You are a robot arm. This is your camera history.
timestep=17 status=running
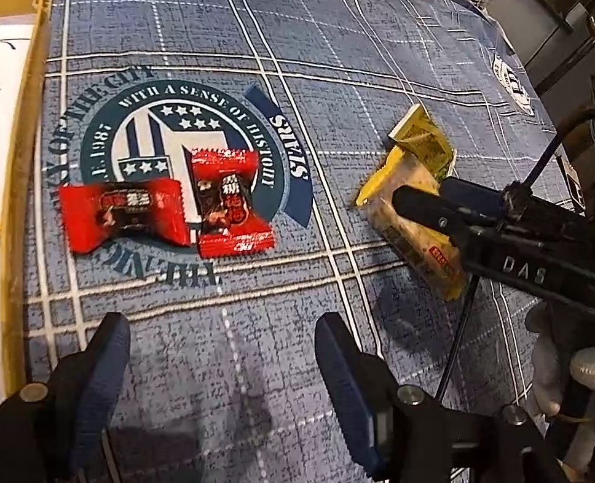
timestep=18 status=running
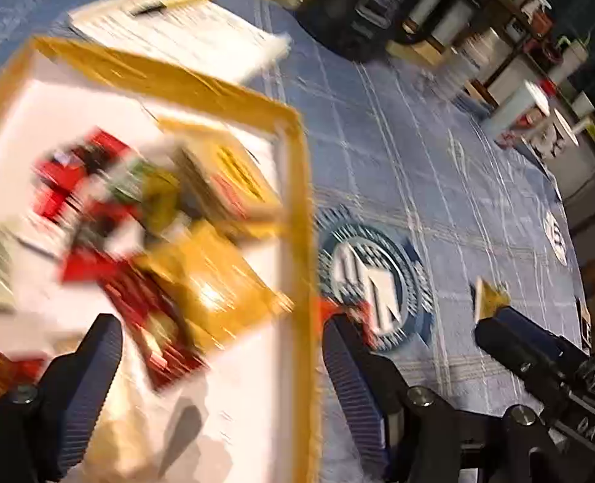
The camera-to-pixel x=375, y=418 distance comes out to 7.6 cm.
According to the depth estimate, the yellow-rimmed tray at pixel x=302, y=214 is 26.0 cm from the camera.
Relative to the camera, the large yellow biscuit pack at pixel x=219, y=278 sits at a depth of 20.7 cm.
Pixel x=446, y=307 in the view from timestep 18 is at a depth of 35.2 cm.
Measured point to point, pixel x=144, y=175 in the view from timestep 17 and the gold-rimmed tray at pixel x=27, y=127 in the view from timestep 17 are 6.6 cm apart.
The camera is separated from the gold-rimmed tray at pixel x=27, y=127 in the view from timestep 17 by 13.7 cm.
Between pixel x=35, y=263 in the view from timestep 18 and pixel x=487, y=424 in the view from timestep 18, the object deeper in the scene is pixel x=35, y=263 in the view from timestep 18.
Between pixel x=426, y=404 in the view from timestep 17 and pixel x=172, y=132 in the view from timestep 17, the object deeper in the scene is pixel x=172, y=132 in the view from timestep 17.
